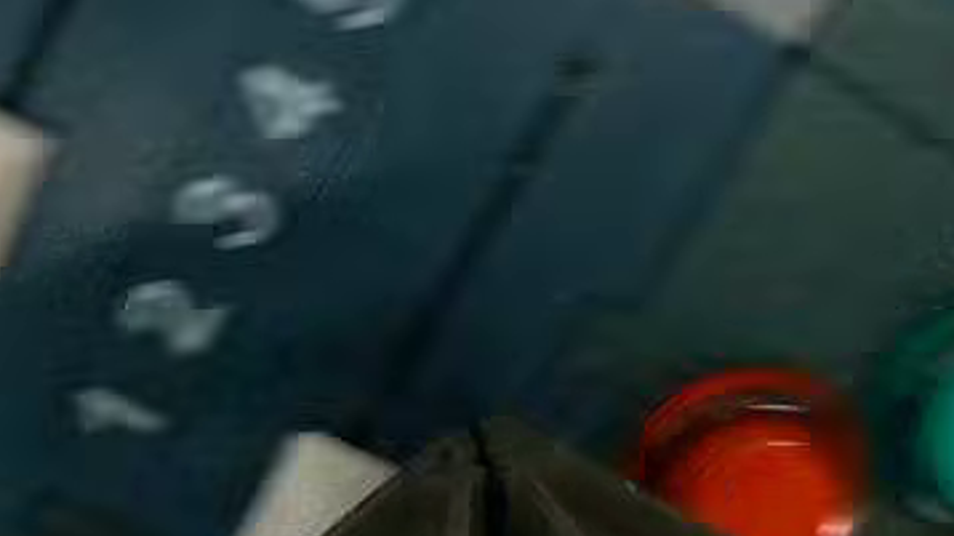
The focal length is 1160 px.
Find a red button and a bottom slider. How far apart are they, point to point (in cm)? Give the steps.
Red button: pixel (758, 465), depth ≈ 14.4 cm
Bottom slider: pixel (302, 502), depth ≈ 14.3 cm
Gap in the image plane ≈ 5.7 cm
Depth gap = 14.4 - 14.3 = 0.1 cm
Straight-line distance = √(gap in the image plane² + depth gap²) = √(5.7² + 0.1²) = 5.7 cm
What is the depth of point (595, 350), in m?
0.15
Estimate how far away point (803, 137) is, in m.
0.14
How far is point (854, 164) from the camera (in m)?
0.14
